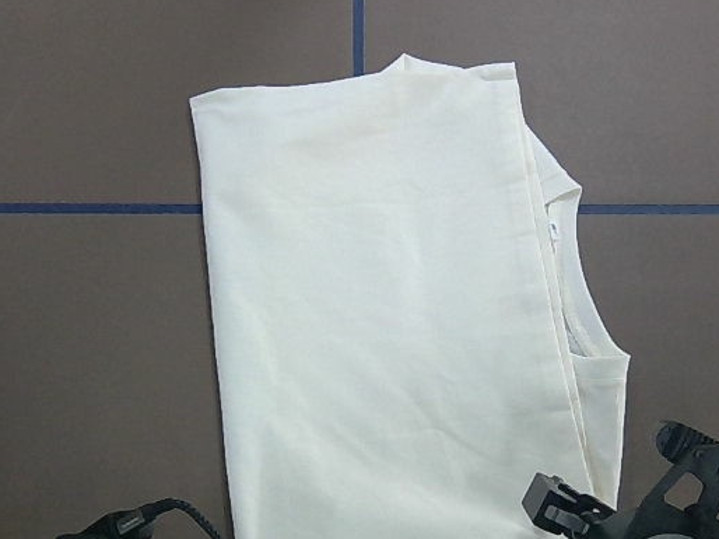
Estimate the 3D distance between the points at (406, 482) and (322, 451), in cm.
7.3
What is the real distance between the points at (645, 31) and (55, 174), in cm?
58.9
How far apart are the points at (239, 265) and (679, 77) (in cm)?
46.4
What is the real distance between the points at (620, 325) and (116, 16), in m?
0.58
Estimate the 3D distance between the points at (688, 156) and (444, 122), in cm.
23.4
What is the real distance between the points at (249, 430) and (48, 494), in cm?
17.2
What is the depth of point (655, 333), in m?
0.86
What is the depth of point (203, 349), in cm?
84.8
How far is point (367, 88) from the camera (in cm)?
91.0
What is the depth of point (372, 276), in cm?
86.8
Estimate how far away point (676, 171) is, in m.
0.92
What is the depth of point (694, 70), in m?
0.96
